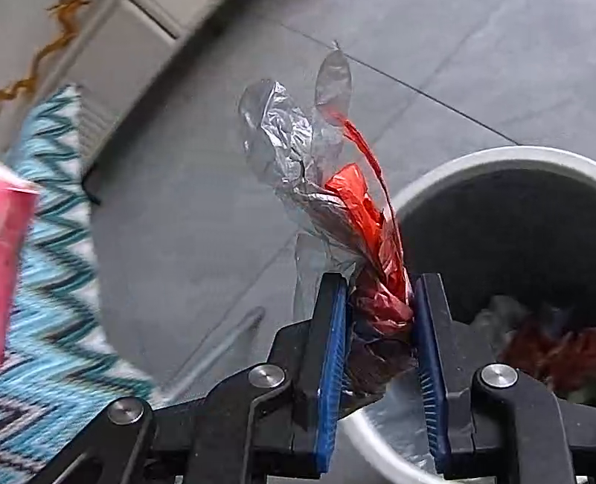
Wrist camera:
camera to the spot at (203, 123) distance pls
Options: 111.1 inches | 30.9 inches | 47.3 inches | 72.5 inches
47.3 inches
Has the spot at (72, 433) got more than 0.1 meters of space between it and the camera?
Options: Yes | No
Yes
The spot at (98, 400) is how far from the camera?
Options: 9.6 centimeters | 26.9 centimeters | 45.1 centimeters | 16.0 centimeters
26.9 centimeters
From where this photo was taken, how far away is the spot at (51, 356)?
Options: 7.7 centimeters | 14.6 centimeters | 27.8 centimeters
27.8 centimeters
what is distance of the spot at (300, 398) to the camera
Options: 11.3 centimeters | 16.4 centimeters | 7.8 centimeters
7.8 centimeters
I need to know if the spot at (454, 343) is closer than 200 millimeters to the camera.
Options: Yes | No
Yes
